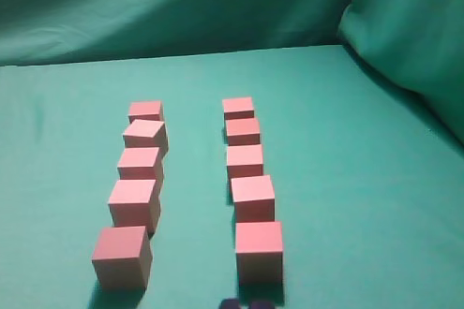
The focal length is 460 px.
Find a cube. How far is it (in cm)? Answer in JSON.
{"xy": [123, 257], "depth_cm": 28.3}
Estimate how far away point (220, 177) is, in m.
0.39
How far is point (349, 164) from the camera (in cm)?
39.8
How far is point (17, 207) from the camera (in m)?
0.36
